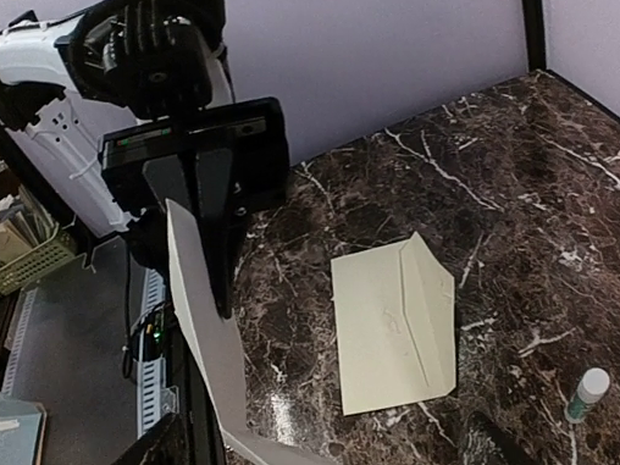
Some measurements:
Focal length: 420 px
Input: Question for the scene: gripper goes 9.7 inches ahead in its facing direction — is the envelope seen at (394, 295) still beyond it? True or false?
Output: true
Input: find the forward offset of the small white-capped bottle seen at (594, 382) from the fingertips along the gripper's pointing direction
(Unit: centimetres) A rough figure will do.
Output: About 13 centimetres.
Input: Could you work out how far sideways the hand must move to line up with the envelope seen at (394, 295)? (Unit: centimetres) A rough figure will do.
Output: Looks like 9 centimetres right.
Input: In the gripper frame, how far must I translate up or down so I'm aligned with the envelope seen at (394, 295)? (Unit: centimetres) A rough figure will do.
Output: The TCP, moving up or down in the gripper frame to center on the envelope seen at (394, 295), needs to go 20 centimetres down.
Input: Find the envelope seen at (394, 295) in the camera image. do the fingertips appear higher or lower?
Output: The fingertips are lower in the camera image.
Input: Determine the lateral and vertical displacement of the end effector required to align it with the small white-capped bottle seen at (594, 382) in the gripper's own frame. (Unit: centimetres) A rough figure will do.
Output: Move the gripper 22 centimetres right and 14 centimetres down.
